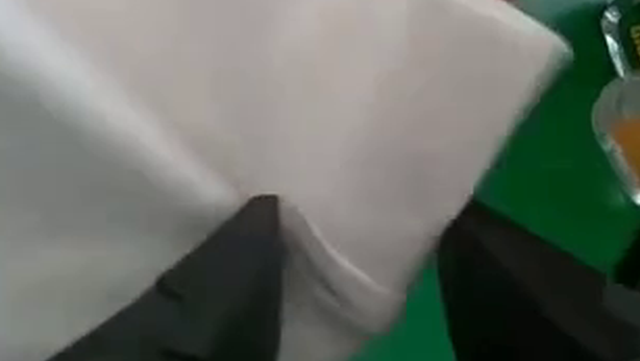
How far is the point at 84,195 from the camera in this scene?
14.2 centimetres

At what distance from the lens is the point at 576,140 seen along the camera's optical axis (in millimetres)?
403

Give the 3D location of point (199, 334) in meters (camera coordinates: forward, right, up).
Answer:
(0.063, -0.011, -0.014)

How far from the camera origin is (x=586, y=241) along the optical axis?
395 millimetres

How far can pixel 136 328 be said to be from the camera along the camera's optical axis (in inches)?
2.53

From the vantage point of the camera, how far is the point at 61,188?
0.467 feet

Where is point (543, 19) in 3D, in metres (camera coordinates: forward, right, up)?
(0.400, 0.134, 0.097)

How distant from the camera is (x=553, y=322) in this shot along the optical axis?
67 millimetres

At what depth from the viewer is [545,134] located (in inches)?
15.24

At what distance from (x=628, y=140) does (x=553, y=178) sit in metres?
0.056

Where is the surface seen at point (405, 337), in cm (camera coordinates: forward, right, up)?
(30.9, 3.8, -6.8)

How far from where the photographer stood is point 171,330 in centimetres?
6.4

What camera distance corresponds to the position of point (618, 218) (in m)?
0.415
